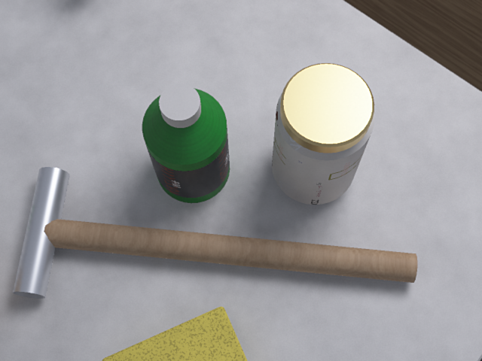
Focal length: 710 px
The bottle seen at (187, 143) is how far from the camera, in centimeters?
53.6
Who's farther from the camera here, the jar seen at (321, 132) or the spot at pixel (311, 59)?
spot at pixel (311, 59)
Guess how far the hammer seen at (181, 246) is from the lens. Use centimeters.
59.4
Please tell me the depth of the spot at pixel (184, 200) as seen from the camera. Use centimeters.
62.8
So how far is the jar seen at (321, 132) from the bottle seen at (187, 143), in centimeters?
10.1
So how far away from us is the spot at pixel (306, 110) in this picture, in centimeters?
52.0
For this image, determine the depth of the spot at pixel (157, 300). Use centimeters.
60.4
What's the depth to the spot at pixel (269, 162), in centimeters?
64.6
